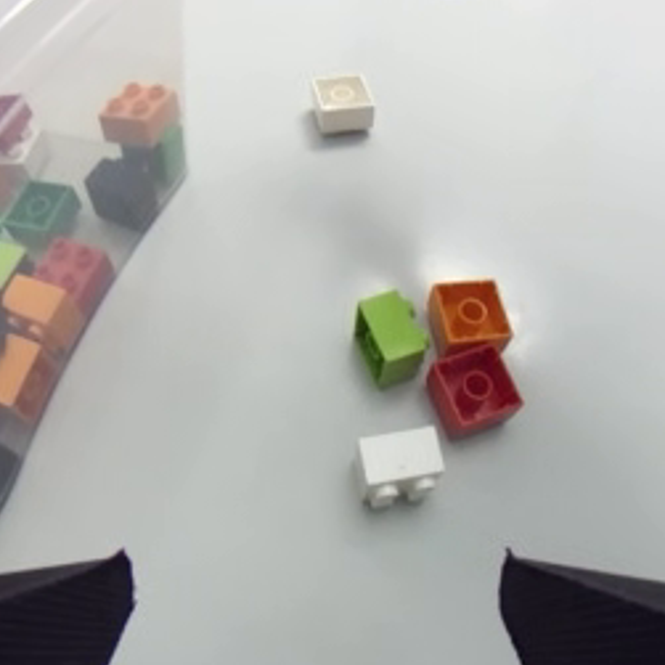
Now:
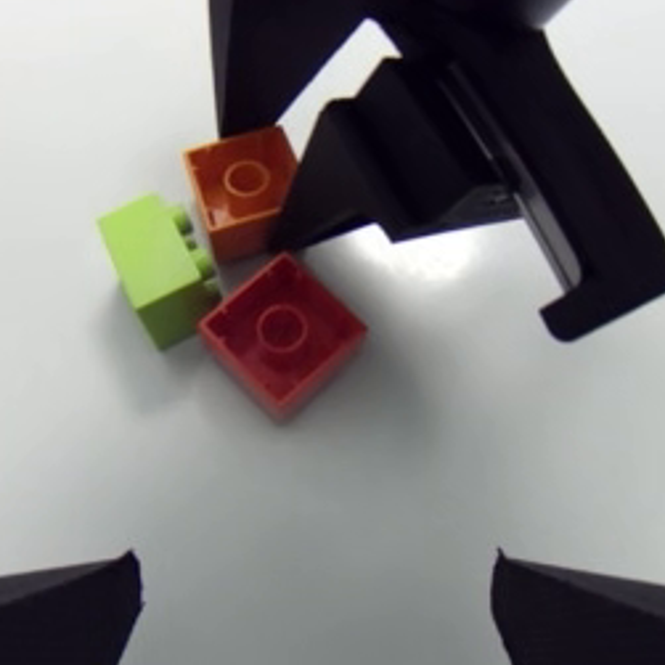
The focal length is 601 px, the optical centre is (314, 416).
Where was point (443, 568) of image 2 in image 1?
[546, 544]
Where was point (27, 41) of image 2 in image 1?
[259, 143]
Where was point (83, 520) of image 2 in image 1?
[321, 494]
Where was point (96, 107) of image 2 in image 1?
[324, 212]
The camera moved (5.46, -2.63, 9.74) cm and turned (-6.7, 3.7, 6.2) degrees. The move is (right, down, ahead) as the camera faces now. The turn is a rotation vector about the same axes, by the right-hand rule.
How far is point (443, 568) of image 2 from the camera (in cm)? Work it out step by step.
Match in image 1: (546, 544)
Lens distortion: too large to triangulate
Estimated depth ≈ 16.3 cm
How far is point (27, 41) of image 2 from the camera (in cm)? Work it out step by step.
Match in image 1: (259, 143)
Lens distortion: too large to triangulate
Estimated depth ≈ 20.5 cm
